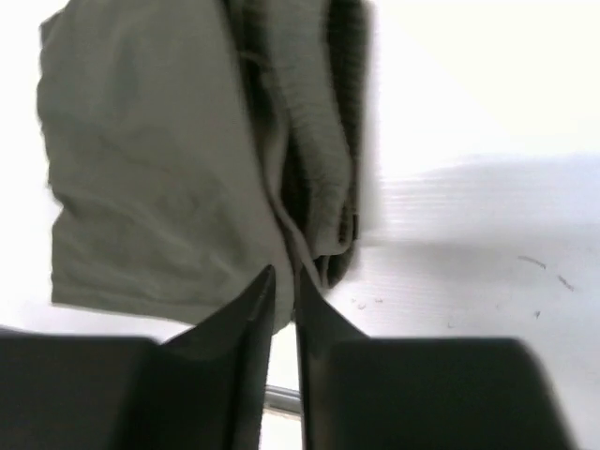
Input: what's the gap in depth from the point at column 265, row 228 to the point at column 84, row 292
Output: 58 mm
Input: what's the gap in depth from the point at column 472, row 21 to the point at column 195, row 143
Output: 34 mm
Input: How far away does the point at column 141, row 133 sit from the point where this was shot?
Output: 238 mm
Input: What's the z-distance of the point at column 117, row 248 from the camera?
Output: 260 mm
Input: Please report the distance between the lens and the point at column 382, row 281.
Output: 263 mm
